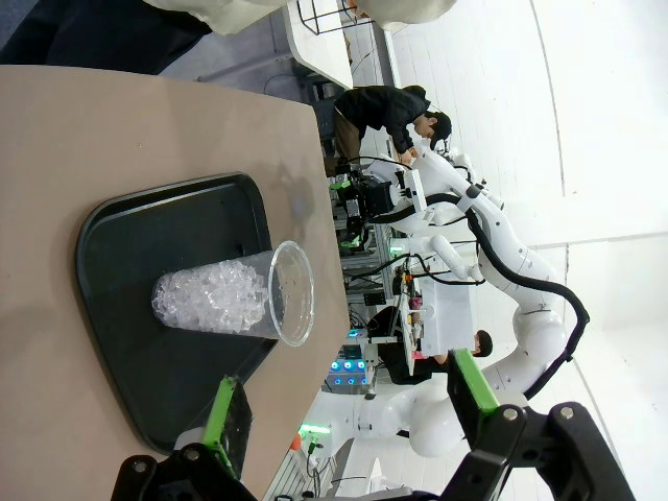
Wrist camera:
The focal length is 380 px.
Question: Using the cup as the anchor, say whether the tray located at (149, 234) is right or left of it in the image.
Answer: Left.

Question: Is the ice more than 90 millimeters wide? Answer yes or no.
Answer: No.

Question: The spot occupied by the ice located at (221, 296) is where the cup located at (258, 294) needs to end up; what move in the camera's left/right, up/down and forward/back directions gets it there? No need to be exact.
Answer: Left by 36 millimeters; down by 3 millimeters; forward by 15 millimeters.

